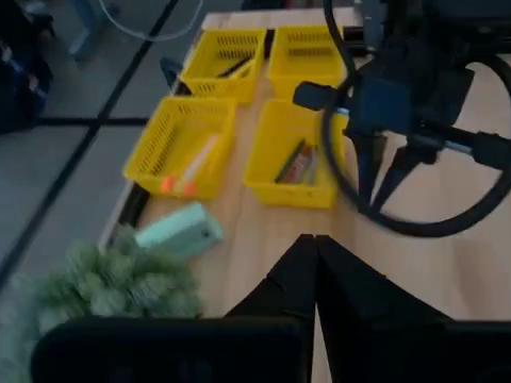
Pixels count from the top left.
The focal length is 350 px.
- Would the gripper still be short of the yellow bin seen at (290, 122) after advancing 60 cm in the direction it points? Answer yes or no.
- no
